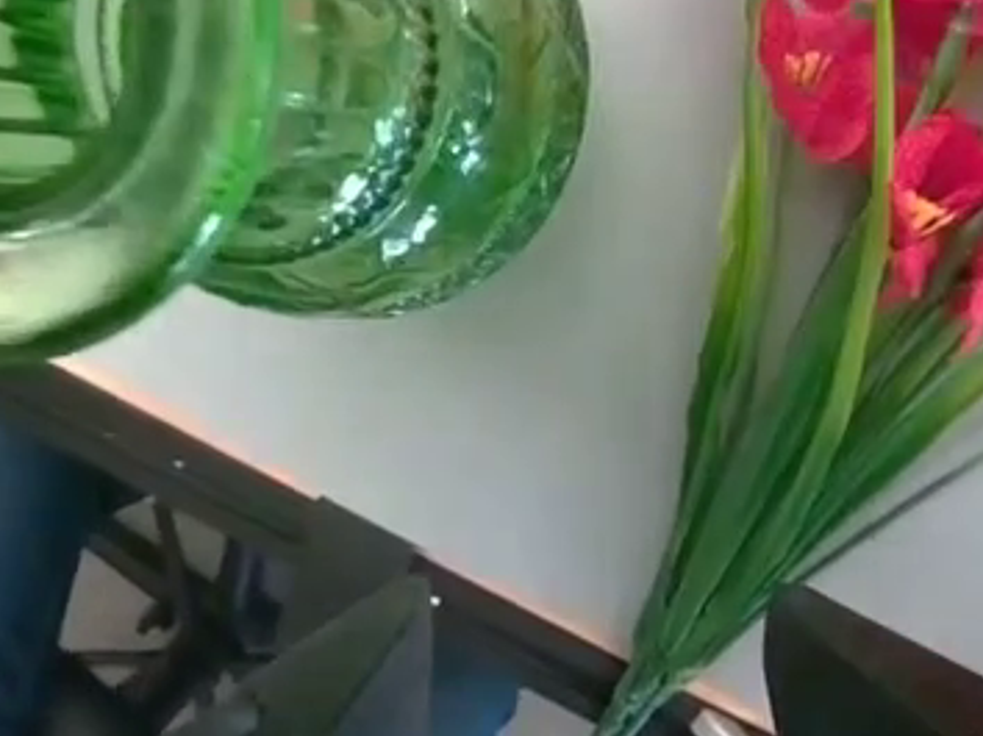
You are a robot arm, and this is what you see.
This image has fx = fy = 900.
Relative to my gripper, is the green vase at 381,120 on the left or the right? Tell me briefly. Easy: left.
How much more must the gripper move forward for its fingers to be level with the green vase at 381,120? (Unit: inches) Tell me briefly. 0.4 inches along the approach axis.
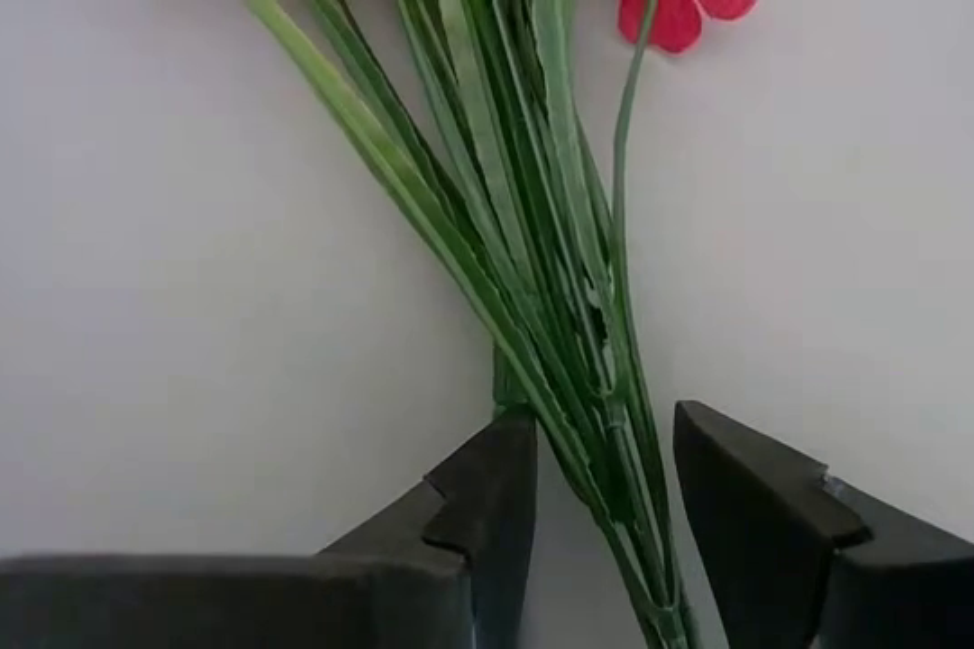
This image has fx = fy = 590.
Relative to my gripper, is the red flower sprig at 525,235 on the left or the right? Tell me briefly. Easy: left.
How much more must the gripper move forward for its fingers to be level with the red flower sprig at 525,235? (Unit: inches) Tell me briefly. 0.6 inches along the approach axis.
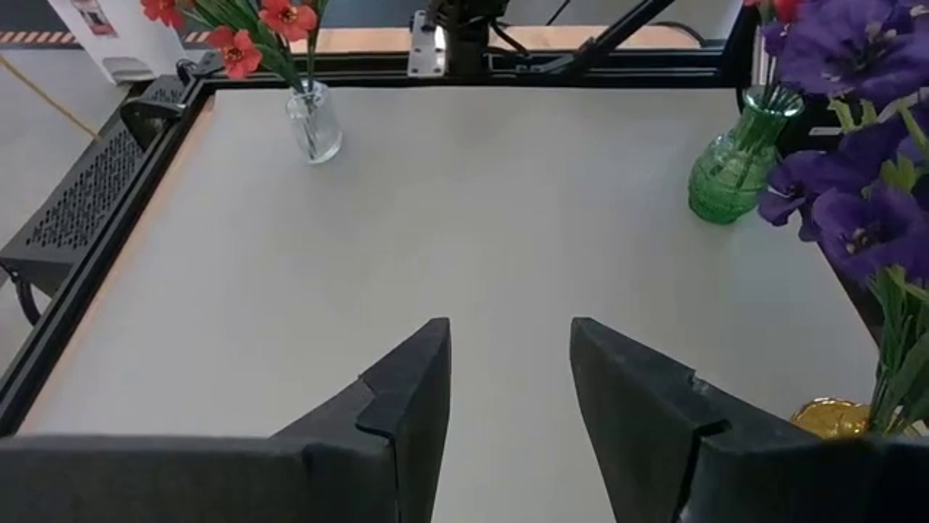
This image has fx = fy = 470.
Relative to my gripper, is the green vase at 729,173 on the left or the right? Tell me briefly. Easy: right.
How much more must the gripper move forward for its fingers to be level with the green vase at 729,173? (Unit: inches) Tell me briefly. 13.8 inches along the approach axis.
